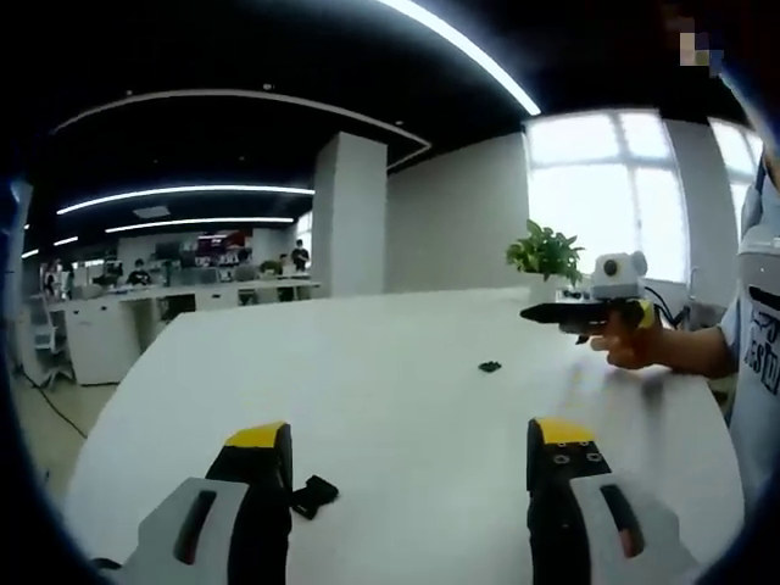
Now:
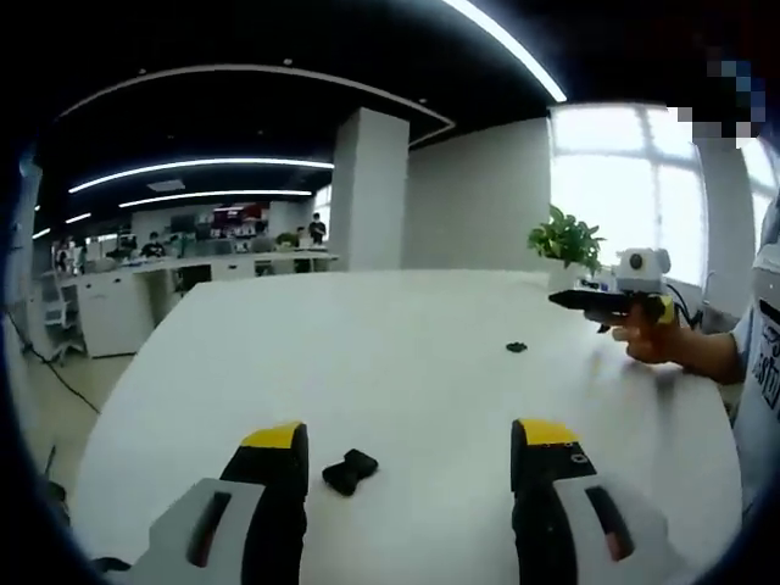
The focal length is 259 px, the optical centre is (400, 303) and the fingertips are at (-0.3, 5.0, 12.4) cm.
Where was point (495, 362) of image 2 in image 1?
[469, 383]
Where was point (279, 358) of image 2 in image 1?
[258, 386]
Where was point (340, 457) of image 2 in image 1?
[303, 483]
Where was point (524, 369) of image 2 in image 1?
[499, 389]
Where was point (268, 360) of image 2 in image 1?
[247, 387]
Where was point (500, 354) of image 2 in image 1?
[476, 374]
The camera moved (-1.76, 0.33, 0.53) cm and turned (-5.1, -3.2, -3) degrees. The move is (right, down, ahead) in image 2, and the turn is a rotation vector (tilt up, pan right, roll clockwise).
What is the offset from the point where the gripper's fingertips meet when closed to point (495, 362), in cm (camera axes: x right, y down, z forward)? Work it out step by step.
Same point in image 1: (469, 383)
Lens distortion: too large to triangulate
Estimated depth ≈ 27.8 cm
Right of the camera ≈ 10.9 cm
Down from the camera ≈ 6.8 cm
From the fingertips = (right, down, depth) - fingertips = (10.9, 6.8, 27.8) - (-0.3, 5.0, 12.4) = (11.2, 1.8, 15.4) cm
Between the fingers? no
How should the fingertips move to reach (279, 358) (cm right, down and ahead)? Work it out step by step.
Same point in image 1: (258, 386)
Lens distortion: too large to triangulate
Estimated depth ≈ 25.6 cm
Right of the camera ≈ -13.2 cm
Down from the camera ≈ 6.1 cm
From the fingertips = (right, down, depth) - fingertips = (-13.2, 6.1, 25.6) - (-0.3, 5.0, 12.4) = (-12.9, 1.1, 13.2) cm
Between the fingers? no
